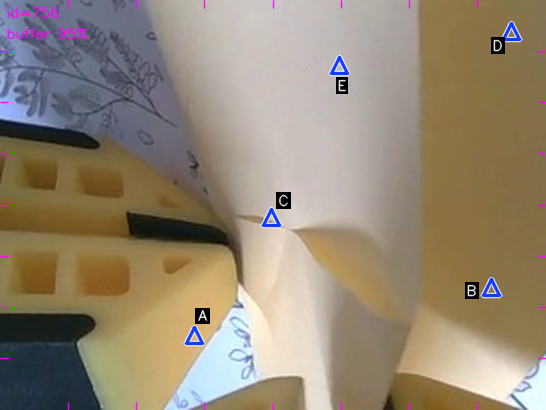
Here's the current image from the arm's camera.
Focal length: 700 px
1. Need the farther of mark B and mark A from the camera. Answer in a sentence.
Mark A is further.
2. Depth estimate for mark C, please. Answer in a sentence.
The depth is 124 millimeters.
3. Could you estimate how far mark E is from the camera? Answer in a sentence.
It's 94 millimeters away.
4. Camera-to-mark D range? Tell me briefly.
Maybe 78 millimeters.
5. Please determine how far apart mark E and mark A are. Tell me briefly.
About 72 millimeters.
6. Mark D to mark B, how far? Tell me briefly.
About 33 millimeters apart.
